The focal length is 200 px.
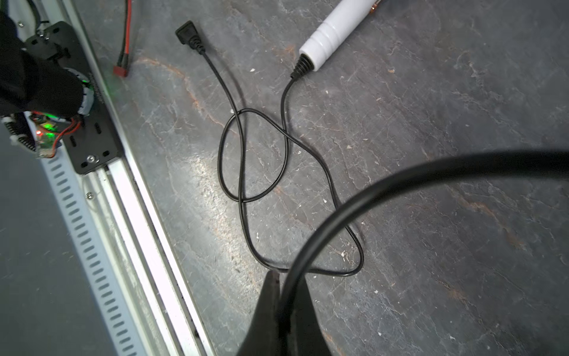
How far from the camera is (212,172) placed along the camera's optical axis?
278 mm

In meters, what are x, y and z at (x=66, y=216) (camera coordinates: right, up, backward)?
(-0.307, -0.059, -0.286)

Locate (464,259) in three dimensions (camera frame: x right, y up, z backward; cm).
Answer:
(24.6, -10.8, -26.5)

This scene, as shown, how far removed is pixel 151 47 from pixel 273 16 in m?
0.177

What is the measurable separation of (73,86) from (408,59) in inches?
17.30

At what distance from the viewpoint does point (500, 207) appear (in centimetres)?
26.3

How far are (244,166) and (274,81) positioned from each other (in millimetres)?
118

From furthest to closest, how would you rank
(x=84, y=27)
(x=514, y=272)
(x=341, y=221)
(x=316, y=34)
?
(x=84, y=27), (x=514, y=272), (x=316, y=34), (x=341, y=221)

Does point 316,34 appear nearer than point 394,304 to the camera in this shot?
Yes

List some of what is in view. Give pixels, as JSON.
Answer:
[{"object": "cord", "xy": [338, 215]}]

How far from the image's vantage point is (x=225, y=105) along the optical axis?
0.278 metres

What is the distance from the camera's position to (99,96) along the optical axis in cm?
28.2

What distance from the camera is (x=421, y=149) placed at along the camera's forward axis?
0.878 feet

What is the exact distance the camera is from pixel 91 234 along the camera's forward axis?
28.5 cm

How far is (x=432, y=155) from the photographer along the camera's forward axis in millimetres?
267

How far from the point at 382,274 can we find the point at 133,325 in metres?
0.355

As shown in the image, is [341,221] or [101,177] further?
[101,177]

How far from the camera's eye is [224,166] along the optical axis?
0.911 feet
